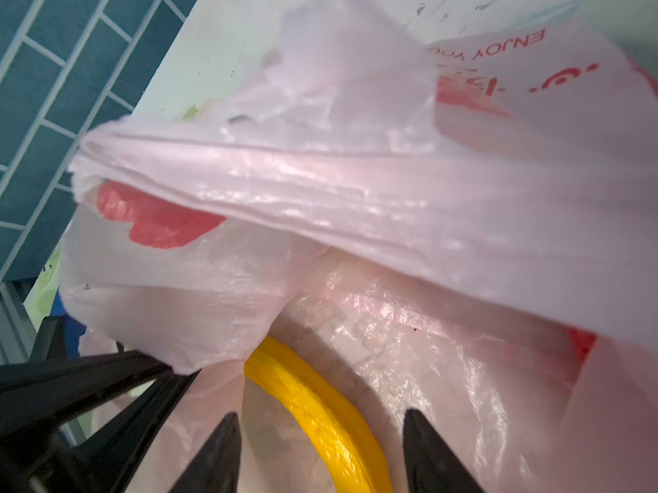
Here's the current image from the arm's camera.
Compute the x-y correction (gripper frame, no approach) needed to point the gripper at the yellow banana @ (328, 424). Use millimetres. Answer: right: 7 millimetres, then down: 70 millimetres
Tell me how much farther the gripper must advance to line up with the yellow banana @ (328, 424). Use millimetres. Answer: 50 millimetres
